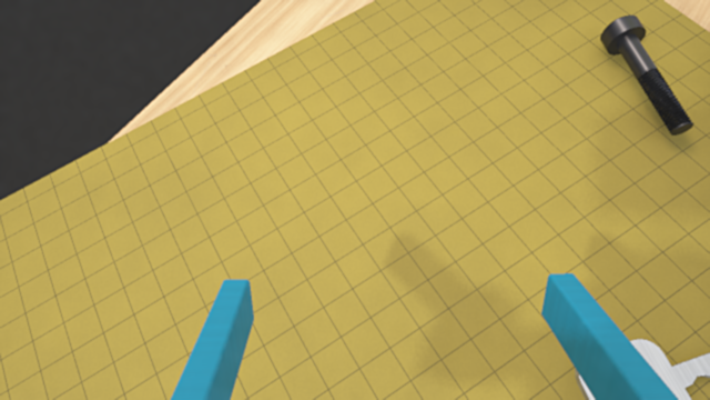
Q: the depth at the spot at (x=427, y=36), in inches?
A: 8.4 inches
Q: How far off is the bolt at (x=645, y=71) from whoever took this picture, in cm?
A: 17.9 centimetres
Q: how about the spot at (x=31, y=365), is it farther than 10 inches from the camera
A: no
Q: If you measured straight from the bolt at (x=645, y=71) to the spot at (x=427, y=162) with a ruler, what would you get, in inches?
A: 3.6 inches
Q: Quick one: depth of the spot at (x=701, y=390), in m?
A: 0.140 metres
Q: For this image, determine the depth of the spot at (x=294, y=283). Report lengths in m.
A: 0.168 metres
